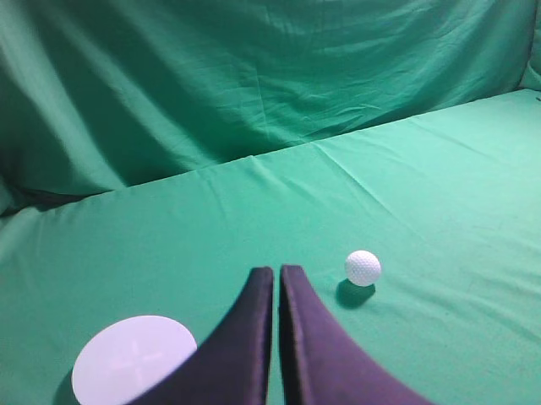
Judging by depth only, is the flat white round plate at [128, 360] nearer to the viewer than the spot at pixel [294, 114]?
Yes.
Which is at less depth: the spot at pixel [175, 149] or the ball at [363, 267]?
ball at [363, 267]
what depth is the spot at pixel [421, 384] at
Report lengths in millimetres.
371
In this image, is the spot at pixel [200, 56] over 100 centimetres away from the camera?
No.
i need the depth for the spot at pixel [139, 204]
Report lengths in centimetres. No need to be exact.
70
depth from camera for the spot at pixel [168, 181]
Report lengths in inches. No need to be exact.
30
